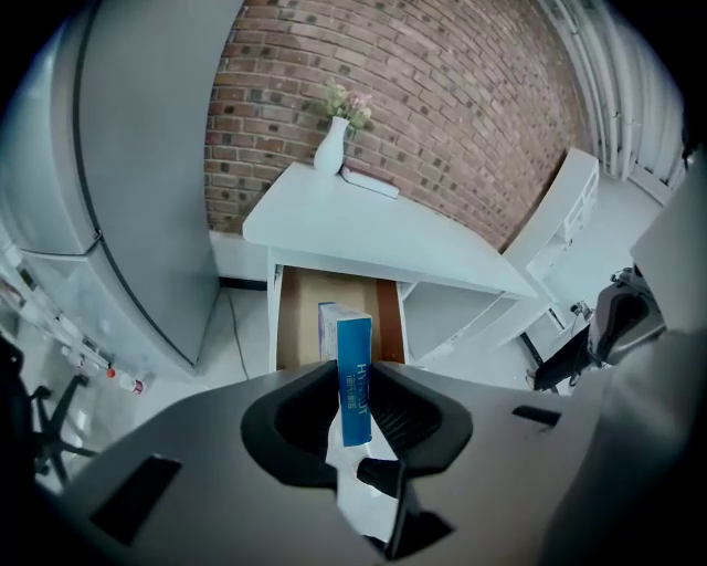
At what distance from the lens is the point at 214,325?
0.757m

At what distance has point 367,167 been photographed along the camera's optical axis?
27.59 inches

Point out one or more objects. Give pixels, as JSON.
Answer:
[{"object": "red brick wall", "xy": [442, 112]}]

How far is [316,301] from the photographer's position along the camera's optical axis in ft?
1.468

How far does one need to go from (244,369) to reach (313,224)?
33.20 inches

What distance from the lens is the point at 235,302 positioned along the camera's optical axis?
89.9 cm

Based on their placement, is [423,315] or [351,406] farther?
[423,315]

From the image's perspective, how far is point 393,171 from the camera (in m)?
0.738

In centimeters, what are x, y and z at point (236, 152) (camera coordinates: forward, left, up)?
(51.3, 50.1, 55.7)

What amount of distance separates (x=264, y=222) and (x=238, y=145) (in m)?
0.676

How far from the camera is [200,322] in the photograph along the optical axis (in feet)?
2.114

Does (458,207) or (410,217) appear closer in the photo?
(410,217)

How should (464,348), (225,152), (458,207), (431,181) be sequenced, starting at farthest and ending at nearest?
1. (464,348)
2. (458,207)
3. (431,181)
4. (225,152)

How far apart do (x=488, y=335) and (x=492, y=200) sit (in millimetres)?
1286

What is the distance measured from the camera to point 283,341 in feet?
1.248

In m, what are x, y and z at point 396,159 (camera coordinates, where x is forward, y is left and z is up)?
(0.694, -0.200, 0.600)

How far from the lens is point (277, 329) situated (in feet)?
0.972

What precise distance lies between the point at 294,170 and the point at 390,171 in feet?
1.608
